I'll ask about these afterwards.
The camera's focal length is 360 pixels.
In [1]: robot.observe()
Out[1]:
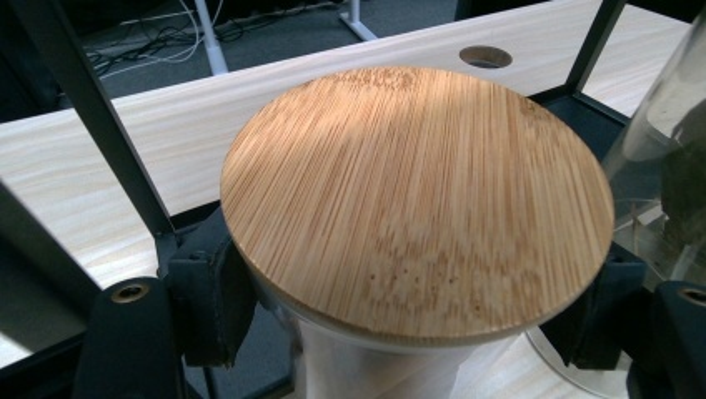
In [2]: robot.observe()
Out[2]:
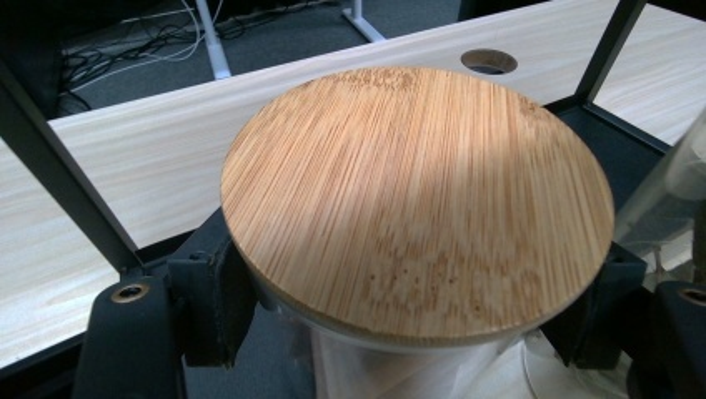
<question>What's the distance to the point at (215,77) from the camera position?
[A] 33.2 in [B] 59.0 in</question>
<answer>[B] 59.0 in</answer>
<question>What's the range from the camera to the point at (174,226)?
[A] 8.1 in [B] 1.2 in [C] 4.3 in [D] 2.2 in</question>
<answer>[A] 8.1 in</answer>
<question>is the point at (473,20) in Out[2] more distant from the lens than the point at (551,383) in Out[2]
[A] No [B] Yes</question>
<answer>[B] Yes</answer>
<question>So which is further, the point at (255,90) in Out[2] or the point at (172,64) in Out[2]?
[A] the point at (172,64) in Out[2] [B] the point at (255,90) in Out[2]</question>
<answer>[A] the point at (172,64) in Out[2]</answer>
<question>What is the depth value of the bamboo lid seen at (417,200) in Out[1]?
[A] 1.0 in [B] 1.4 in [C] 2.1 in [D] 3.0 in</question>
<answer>[C] 2.1 in</answer>
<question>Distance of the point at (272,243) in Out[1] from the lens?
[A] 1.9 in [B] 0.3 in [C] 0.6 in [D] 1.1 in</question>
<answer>[A] 1.9 in</answer>
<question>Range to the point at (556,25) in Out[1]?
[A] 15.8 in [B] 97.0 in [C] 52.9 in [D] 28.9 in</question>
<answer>[A] 15.8 in</answer>
